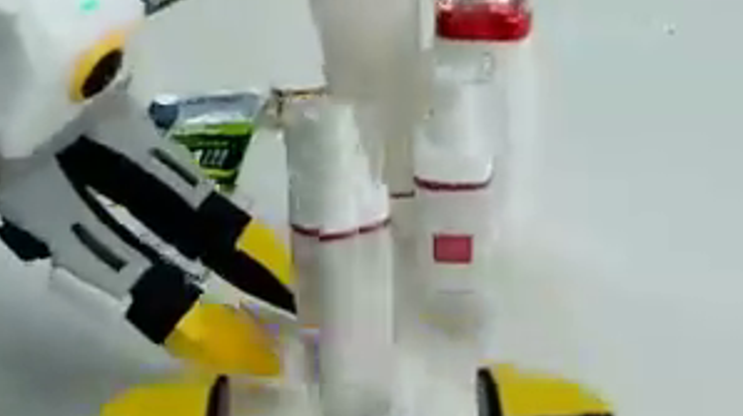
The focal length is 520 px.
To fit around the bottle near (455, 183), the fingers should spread 2.7 centimeters.
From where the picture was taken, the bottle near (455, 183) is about 17.6 centimeters away.
